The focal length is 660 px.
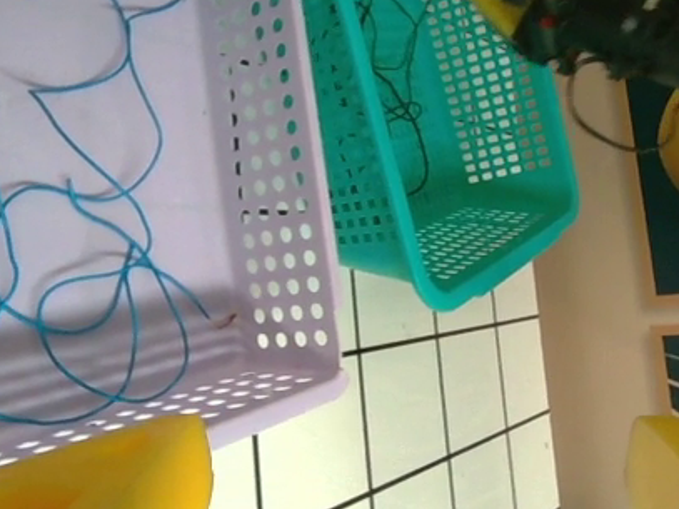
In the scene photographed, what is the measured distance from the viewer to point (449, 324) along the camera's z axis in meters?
0.580

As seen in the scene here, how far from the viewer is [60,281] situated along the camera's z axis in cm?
33.6

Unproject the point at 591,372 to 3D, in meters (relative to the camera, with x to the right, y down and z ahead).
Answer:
(0.282, 0.133, 0.723)

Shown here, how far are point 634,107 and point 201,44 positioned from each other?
49.5 centimetres

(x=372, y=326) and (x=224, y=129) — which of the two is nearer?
(x=224, y=129)

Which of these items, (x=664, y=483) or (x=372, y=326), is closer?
(x=664, y=483)

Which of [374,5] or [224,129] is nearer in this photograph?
[224,129]

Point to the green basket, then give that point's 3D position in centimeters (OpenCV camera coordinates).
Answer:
(462, 136), at (11.3, -10.9, 59.2)

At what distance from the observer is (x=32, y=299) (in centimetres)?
32.6

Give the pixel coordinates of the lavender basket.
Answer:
(271, 136)

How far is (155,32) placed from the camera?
0.386 m

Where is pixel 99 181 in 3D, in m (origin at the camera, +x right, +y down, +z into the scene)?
(-0.124, -0.039, 0.355)

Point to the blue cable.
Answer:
[87,214]

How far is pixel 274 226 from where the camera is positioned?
38.2 cm

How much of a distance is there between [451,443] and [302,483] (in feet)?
0.558

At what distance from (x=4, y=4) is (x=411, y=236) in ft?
0.775

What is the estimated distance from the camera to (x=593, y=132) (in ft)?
2.326

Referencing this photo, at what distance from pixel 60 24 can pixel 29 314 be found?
147 millimetres

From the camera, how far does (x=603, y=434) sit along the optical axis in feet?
2.349

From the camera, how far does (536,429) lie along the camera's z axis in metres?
0.673
